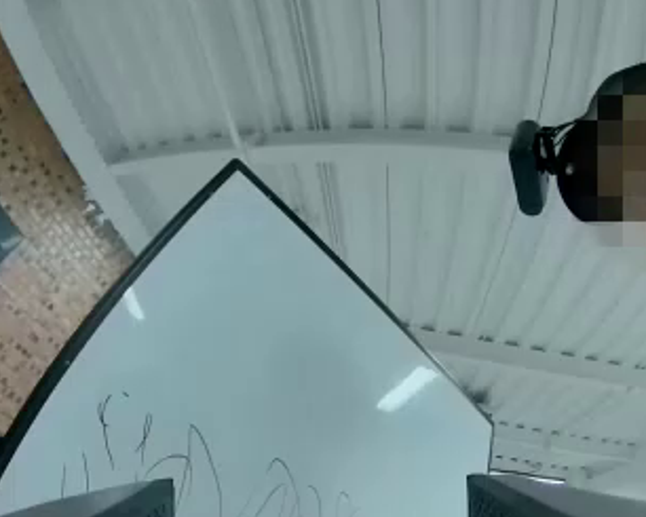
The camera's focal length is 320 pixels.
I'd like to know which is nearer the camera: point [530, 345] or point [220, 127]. Point [220, 127]
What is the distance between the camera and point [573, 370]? Approx. 2.22 m
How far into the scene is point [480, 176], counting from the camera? Approx. 1.67 m
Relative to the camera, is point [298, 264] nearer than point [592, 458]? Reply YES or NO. YES
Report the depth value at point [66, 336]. Approx. 2.02 m
